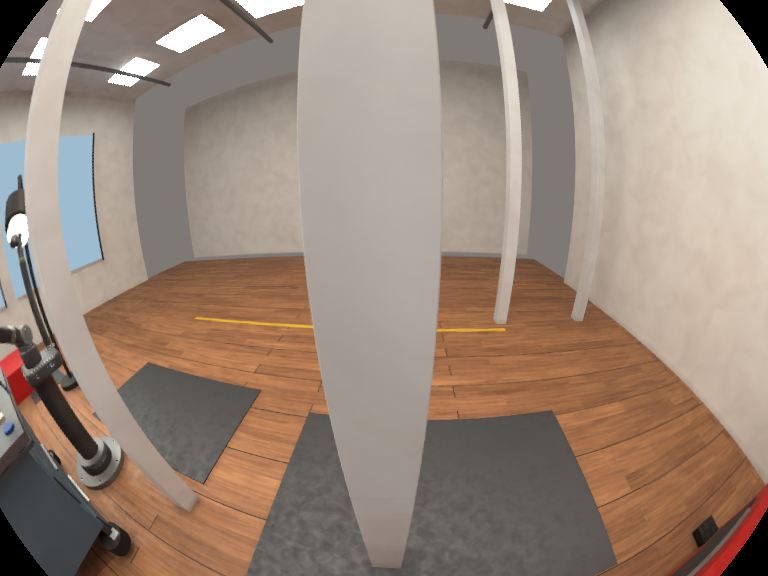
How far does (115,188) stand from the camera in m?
3.358

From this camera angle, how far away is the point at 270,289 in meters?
3.885

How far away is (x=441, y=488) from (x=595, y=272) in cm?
362.7

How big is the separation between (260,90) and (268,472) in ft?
24.257

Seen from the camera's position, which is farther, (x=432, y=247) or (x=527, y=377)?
(x=527, y=377)

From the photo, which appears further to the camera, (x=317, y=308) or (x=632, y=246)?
(x=632, y=246)

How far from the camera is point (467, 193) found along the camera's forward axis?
5.478m

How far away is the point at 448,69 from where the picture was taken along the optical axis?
4450 mm

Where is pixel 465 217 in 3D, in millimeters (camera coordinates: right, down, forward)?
(1834, -1587, 5674)

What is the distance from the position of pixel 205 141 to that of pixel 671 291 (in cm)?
955.5

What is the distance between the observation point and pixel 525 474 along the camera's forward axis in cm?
106.9

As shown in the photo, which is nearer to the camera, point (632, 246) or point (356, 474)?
point (356, 474)

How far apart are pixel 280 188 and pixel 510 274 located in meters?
5.440

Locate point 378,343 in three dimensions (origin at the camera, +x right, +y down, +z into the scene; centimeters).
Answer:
(-0.5, 5.4, 25.4)

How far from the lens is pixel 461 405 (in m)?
1.673

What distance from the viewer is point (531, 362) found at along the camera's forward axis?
2046 mm

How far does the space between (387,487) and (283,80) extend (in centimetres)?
732.3

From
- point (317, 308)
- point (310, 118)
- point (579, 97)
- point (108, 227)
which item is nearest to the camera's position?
point (310, 118)

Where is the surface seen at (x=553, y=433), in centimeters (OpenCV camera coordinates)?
(108.9, 93.4, 129.3)

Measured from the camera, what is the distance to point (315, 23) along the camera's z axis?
14.8 centimetres

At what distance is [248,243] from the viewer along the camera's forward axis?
630.1 cm

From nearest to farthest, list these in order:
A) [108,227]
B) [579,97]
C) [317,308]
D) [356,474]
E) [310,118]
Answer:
[310,118]
[317,308]
[356,474]
[579,97]
[108,227]

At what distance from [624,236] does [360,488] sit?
3.788 metres
